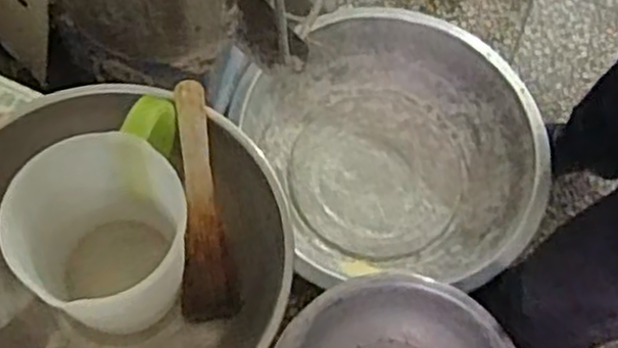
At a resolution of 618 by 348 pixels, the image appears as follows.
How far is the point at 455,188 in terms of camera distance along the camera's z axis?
4.391 feet

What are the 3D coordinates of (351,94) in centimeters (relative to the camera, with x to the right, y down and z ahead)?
(8.1, -15.0, 139.6)

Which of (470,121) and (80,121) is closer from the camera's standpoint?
(80,121)

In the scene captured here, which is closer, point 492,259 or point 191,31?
point 191,31

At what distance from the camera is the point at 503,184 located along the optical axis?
1287 millimetres

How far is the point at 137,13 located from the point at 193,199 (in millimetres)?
371

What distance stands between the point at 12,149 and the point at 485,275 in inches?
29.29

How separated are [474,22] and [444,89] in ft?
0.651

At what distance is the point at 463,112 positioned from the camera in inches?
54.59

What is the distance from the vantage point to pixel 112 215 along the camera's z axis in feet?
2.171

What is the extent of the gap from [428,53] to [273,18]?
1.489 ft

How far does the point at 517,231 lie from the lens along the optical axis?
1.141 m

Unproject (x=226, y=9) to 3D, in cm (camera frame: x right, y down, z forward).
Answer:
(-10.6, -21.2, 95.2)

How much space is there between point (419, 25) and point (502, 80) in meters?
0.174

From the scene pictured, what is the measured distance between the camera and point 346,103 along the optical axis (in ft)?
4.555

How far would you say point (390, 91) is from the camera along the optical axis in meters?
1.400

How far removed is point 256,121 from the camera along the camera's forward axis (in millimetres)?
1313

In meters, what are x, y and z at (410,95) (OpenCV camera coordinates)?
(0.191, -0.148, 1.401)

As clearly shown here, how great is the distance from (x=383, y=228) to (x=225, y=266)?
689mm

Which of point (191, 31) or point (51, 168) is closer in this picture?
point (51, 168)

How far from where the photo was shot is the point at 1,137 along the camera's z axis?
60.9 centimetres

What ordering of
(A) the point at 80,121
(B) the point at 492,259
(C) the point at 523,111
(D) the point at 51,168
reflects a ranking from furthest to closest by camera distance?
(C) the point at 523,111
(B) the point at 492,259
(A) the point at 80,121
(D) the point at 51,168

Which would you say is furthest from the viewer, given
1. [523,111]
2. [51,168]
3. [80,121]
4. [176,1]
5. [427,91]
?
[427,91]
